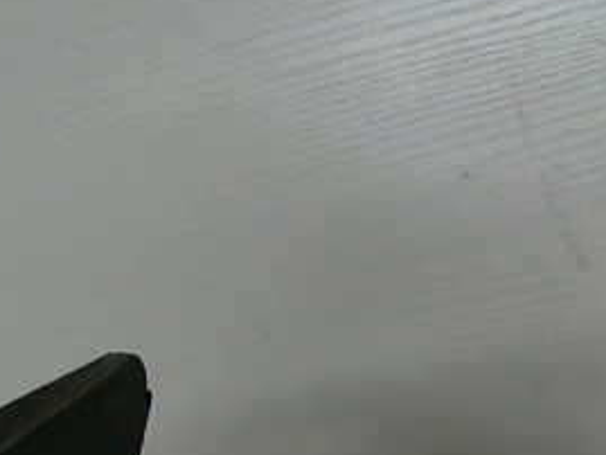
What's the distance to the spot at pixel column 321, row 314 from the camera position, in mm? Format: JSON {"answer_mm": 293}
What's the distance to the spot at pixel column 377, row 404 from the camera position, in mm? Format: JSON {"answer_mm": 290}
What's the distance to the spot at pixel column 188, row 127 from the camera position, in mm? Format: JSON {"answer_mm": 301}
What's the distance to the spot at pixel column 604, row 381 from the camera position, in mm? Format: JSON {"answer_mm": 273}
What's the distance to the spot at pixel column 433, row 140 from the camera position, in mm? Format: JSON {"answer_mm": 284}
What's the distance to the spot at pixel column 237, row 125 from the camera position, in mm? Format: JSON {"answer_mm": 297}
